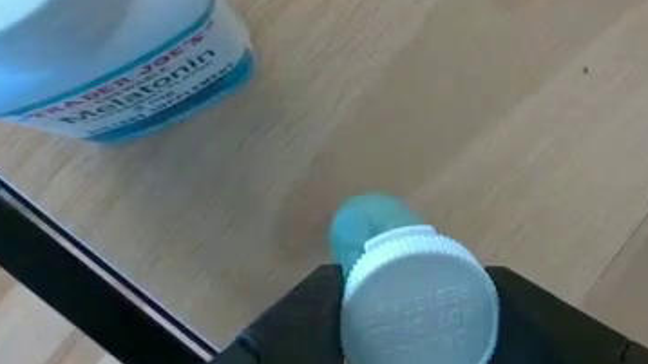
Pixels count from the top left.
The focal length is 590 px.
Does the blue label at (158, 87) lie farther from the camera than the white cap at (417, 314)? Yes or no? yes
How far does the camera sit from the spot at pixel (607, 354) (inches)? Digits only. 2.7
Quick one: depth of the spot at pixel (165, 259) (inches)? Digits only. 6.2
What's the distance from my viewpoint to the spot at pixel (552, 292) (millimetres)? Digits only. 153
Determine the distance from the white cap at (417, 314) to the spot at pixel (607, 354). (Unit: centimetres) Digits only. 3.0
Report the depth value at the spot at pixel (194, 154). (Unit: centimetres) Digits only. 15.8
